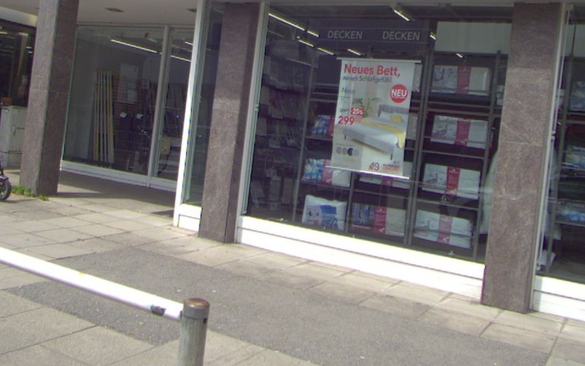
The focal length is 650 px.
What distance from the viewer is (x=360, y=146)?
7.08 metres

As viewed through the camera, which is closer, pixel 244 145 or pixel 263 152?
pixel 244 145

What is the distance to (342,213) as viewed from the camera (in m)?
7.87

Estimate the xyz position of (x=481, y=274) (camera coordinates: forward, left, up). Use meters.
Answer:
(6.37, -1.79, -0.83)

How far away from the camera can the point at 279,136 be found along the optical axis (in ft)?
30.7

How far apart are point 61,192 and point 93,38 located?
4.20 metres

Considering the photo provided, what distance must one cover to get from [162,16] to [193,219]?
12.5 feet

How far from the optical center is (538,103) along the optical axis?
5899mm

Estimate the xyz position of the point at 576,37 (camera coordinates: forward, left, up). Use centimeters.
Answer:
(676, -292, 145)

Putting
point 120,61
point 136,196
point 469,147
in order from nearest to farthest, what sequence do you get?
point 469,147
point 136,196
point 120,61

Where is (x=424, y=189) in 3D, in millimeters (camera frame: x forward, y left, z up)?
(7543, -1508, -58)

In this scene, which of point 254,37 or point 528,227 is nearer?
point 528,227

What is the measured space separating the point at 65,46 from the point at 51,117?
1.00 meters

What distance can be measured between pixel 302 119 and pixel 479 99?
3.20 m

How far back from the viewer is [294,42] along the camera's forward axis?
936 cm

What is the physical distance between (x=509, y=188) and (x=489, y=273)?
2.54 feet

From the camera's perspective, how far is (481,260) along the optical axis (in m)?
7.22

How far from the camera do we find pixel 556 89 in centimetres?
599

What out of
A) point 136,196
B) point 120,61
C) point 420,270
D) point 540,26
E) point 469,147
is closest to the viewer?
point 540,26

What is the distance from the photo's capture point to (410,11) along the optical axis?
26.3ft

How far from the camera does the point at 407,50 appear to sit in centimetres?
755

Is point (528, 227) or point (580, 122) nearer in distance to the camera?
point (528, 227)

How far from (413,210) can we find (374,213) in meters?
0.44
